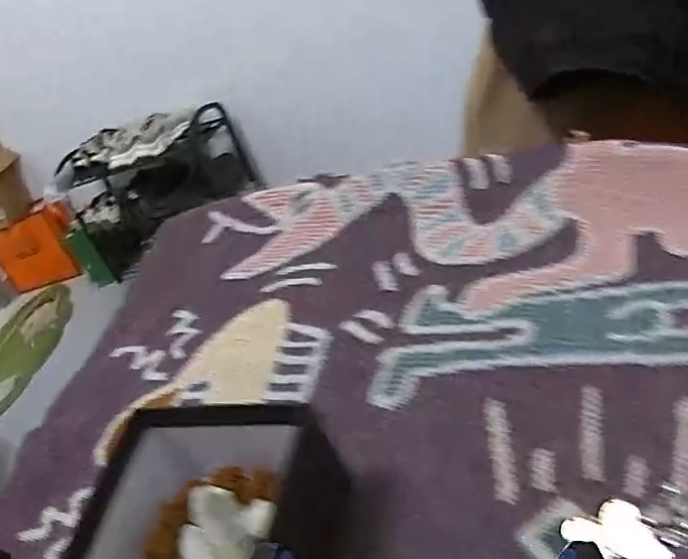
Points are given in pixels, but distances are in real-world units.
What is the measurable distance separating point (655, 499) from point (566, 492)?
40 millimetres

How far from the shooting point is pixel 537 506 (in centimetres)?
24.7

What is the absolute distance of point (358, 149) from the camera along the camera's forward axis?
6.249ft

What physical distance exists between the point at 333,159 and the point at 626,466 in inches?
70.08

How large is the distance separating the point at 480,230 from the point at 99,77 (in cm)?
191.5

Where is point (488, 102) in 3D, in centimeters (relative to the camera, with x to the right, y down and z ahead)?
(14.0, -18.5, 60.5)

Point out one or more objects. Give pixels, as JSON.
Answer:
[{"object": "bracelet", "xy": [173, 544]}]

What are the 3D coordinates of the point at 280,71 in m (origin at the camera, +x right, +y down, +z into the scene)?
(-0.200, -0.631, 1.794)

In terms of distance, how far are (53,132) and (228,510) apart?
228.7 cm

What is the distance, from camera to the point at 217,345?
0.42 m

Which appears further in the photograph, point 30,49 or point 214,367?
point 30,49

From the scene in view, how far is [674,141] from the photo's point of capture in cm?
55.3

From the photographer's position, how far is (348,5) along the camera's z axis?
5.297 ft

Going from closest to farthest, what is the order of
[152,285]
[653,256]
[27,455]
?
[653,256] → [27,455] → [152,285]

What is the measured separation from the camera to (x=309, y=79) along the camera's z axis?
1.79m

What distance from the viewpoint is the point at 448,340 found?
1.140ft

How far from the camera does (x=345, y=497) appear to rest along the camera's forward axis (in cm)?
27.6
